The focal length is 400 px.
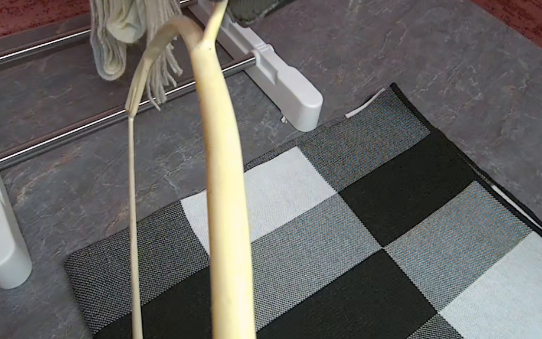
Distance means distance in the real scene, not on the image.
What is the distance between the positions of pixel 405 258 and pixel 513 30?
0.508 metres

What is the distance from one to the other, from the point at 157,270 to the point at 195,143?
6.33 inches

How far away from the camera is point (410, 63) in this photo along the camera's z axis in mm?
634

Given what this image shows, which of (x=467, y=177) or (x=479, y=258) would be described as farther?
(x=467, y=177)

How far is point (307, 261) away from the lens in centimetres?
41.1

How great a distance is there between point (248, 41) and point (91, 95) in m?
0.223

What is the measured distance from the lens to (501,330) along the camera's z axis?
0.402 meters

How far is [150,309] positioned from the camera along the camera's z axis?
0.356 m

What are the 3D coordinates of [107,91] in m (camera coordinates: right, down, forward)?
(-0.221, -0.098, 0.513)

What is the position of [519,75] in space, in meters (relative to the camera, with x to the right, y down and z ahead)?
(0.381, -0.136, 0.649)

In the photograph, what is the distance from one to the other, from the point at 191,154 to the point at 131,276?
156mm

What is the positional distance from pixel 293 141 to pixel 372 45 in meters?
0.247

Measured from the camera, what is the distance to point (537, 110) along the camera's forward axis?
0.606 metres

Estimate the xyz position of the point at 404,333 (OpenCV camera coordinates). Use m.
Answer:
(0.122, 0.143, 0.386)

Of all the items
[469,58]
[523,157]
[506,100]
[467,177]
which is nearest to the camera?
[467,177]

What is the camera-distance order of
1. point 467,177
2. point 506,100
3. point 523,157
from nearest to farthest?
point 467,177
point 523,157
point 506,100

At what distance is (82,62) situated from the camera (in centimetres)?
53.7

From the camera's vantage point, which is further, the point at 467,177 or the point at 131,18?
the point at 467,177

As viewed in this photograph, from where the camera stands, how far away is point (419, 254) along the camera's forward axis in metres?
0.436

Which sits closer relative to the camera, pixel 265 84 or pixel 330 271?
pixel 330 271

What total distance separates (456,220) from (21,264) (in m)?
0.452

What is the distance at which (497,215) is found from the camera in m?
0.479

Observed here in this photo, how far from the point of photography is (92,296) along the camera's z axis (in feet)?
1.182
